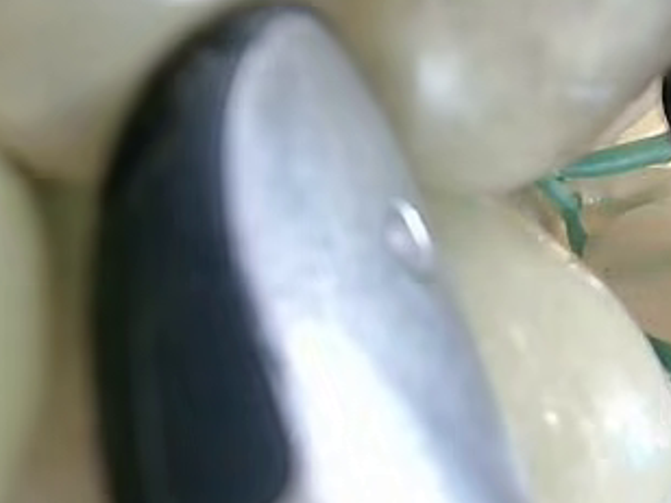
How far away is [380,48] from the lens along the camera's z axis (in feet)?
0.216

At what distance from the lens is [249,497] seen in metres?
0.055

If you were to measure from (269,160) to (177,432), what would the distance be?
23mm

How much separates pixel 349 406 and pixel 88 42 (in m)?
0.035

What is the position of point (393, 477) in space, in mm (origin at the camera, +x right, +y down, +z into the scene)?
(5, 19, 56)

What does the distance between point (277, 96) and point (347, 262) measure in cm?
1.5

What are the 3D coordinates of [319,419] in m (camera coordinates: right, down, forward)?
(-0.001, 0.014, 0.055)

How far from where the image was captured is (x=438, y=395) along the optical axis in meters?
0.059

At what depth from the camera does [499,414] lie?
5.8cm

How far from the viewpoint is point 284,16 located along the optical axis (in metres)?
0.066

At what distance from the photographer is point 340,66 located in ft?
0.207

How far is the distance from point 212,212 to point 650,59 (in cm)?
4.3

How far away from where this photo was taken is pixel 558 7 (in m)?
0.065

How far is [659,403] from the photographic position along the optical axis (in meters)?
0.062

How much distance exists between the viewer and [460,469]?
0.186ft

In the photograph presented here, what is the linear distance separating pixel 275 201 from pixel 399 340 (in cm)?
1.6

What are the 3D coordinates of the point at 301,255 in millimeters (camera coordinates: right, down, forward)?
(-3, 0, 57)
